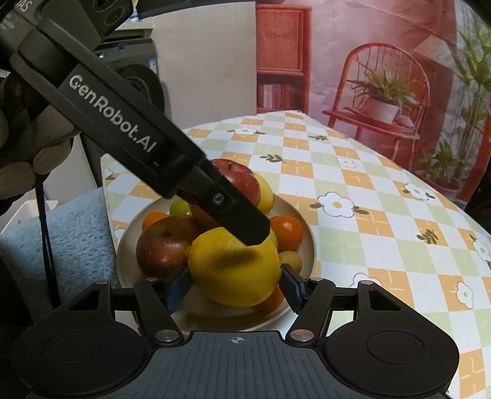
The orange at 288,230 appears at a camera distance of 21 centimeters.
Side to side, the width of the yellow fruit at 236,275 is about 5 centimeters.
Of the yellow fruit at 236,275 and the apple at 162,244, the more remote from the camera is the apple.
